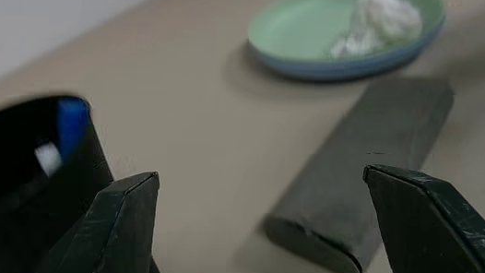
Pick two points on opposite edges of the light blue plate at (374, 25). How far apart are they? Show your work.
Physical size ≈ 17.5 cm
Edge pixels: (254, 52), (443, 10)
Size in pixels = √((443 − 254)² + (52 − 10)²) = 194 px
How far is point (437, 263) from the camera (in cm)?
7.0
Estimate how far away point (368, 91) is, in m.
0.27
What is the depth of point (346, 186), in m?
0.20
